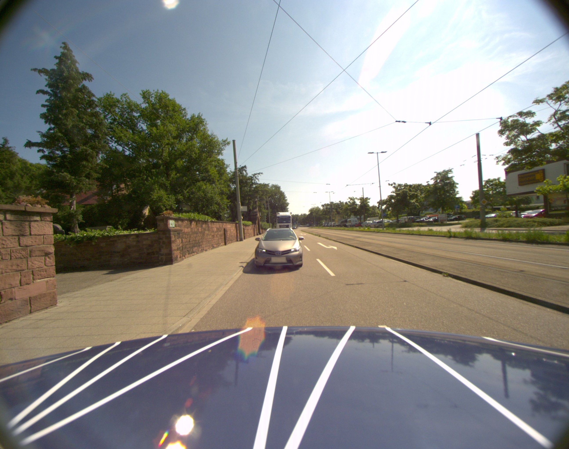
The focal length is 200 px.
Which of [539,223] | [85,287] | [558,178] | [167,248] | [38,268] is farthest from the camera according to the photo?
[558,178]

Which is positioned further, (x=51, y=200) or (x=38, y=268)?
(x=51, y=200)

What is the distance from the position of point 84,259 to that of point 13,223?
675 cm

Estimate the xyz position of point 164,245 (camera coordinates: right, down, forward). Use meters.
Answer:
(-5.27, 0.82, 8.67)

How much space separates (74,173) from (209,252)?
755 cm

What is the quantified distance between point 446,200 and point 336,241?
30811 mm

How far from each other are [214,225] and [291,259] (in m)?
9.30

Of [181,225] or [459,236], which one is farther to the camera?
[459,236]

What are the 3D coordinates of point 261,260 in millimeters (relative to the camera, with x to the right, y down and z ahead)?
(-797, 1127, 6734)

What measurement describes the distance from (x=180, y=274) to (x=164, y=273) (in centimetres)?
78

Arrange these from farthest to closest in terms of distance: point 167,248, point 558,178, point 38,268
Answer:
1. point 558,178
2. point 167,248
3. point 38,268

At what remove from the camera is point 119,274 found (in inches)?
310

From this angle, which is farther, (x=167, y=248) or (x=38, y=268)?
(x=167, y=248)

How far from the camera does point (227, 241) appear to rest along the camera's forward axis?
17.1 metres

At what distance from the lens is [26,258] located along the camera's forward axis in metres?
3.62

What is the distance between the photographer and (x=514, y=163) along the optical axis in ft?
51.5

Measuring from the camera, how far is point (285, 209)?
7323cm

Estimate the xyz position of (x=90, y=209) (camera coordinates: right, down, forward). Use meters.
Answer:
(-27.29, -2.36, 27.93)

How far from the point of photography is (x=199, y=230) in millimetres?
11683

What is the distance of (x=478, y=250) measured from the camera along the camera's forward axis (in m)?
9.35

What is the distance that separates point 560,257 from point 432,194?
117 feet

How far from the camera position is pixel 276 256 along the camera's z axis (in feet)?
21.8

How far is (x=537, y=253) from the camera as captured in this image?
7.71 metres
